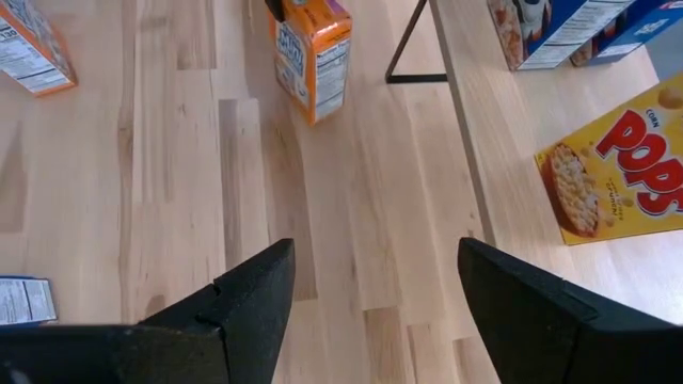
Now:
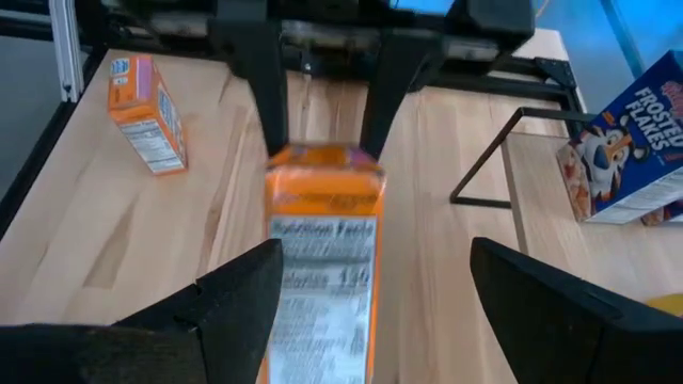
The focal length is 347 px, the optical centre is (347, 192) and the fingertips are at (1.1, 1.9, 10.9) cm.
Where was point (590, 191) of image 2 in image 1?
[522, 33]
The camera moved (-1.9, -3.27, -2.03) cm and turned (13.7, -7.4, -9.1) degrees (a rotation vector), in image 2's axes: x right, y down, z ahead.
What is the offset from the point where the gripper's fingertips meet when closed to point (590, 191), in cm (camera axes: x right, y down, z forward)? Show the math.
Same point in image 1: (522, 33)
Lens distortion: small
With the camera's turn undone = (522, 33) rotated by (-13.7, 7.4, 9.1) degrees = (585, 149)
Disparity in y = 149 - 191 = -42 px
Pixels from centre = 149 - 192 = -43 px
Depth = (focal length * move down - pixels from centre * move ahead) / disparity = (347 * (-3.27) - (-43) * (-2.03)) / (-42) = (-1134.69 - 87.29) / (-42) = -1221.98 / (-42) = 29.1 cm
Right of the camera ~ 20.7 cm
Down from the camera ~ -0.1 cm
From the fingertips = (right, down, depth) - fingertips = (20.7, -0.1, 29.1) - (1.1, 1.9, 10.9) = (19.6, -2.0, 18.2) cm
Between the fingers? no
